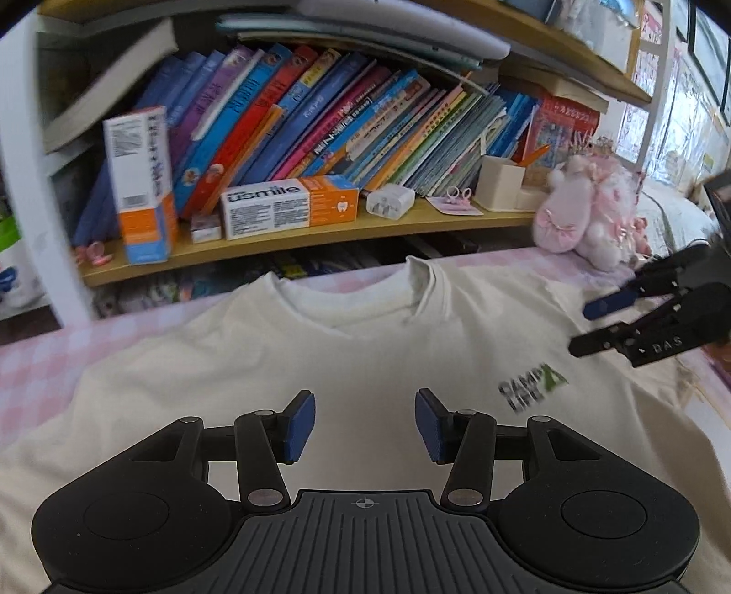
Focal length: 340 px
Find how much deeper the pink plush toy at x=590, y=215 is than the cream T-shirt at x=366, y=361 in this image. Report lengths in mm.
Answer: 152 millimetres
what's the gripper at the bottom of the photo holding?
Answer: nothing, its jaws are open and empty
Work out how far point x=182, y=400 is from the camera's viewpoint. Report lengths in mm.
Answer: 216 millimetres
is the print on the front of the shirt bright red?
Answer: no, it's dark green
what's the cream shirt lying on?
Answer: it's spread out on a pink and white checked cloth.
Give the 3D distance separating the pink plush toy at x=590, y=215 and the wooden shelf at x=320, y=233. Report lengths in mm.
Answer: 391 millimetres
Work out how far the wooden shelf at x=320, y=233 is from the camera's viewpoint. Report lengths in mm.
Answer: 344 millimetres
